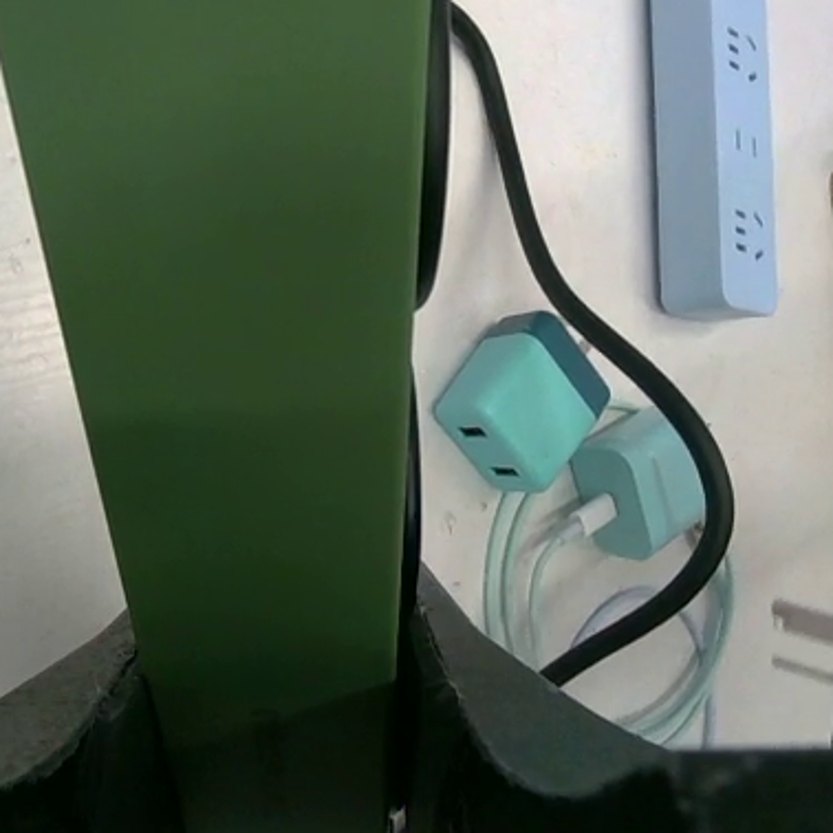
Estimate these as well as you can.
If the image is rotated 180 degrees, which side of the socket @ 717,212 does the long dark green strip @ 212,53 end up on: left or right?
right

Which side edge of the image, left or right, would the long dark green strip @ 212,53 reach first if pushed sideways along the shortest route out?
left

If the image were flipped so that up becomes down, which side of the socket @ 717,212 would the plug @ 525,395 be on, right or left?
left

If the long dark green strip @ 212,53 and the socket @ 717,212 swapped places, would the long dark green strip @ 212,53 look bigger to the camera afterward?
no

